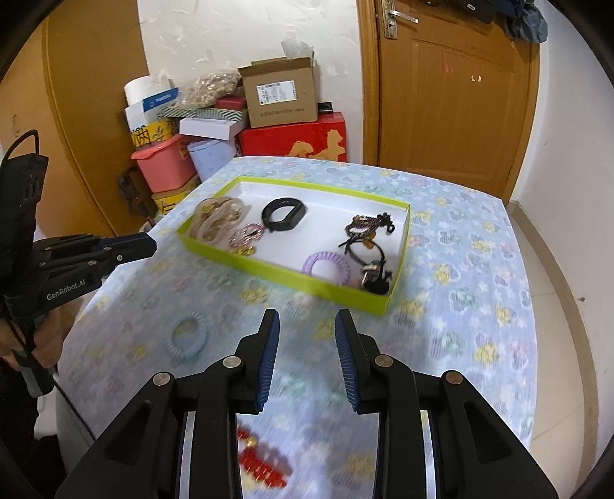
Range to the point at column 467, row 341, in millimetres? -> roughly 180 mm
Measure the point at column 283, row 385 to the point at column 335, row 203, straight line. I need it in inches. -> roughly 9.6 in
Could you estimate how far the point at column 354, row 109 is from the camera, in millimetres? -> roughly 824 mm
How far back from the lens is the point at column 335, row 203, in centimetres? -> roughly 32.6 cm
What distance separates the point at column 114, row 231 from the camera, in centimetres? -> roughly 68.8 cm
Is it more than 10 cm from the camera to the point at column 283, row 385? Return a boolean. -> true
